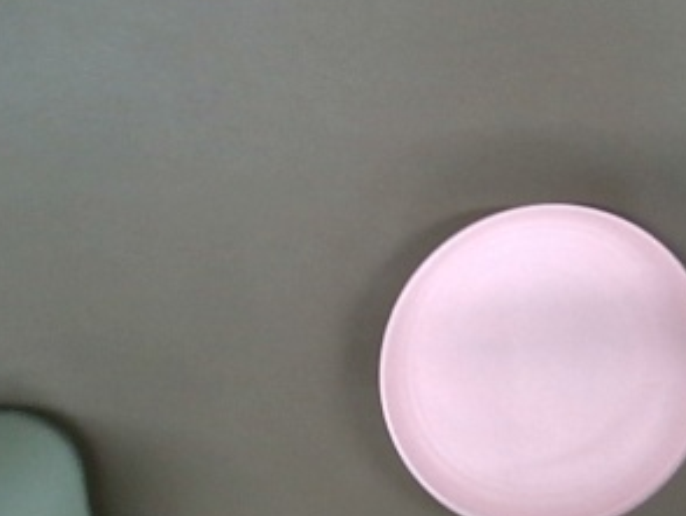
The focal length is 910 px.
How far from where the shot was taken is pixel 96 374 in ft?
1.845

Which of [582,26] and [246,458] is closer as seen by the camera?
[582,26]

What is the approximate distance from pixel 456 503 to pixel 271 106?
0.258m

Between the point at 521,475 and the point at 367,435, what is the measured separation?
9.8cm

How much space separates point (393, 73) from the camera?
1.707ft

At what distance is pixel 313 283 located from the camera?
0.546 metres

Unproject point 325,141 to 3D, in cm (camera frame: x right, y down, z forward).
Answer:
(-0.8, -6.7, 53.0)

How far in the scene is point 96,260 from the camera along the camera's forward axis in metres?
0.550

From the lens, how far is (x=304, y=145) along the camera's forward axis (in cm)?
53.1

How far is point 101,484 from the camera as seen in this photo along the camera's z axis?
22.61 inches

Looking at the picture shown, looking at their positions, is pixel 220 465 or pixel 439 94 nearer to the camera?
pixel 439 94

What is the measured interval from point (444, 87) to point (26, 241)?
0.253 m

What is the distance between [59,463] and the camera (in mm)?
535

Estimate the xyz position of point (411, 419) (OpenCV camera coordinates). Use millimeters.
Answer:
(42, 97, 547)

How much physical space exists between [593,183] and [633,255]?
50 mm

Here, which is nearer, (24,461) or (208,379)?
(24,461)

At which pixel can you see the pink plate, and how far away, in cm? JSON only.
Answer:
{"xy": [547, 365], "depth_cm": 54.3}

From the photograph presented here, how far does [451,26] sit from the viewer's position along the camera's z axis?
1.685ft
